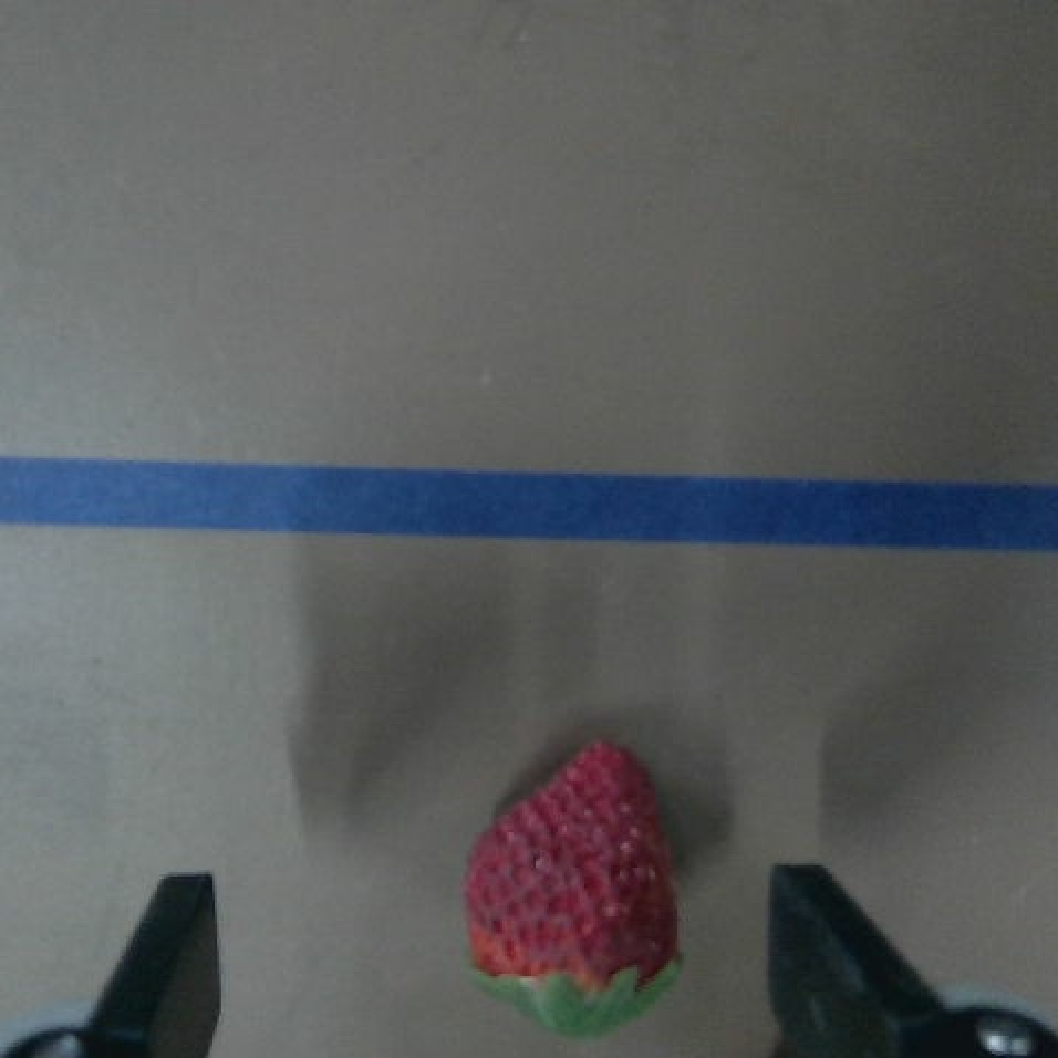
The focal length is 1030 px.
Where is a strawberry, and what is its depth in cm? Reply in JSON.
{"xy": [572, 906], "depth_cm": 13.9}
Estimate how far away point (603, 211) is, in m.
0.13
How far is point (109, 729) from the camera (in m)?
0.16
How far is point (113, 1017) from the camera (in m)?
0.11
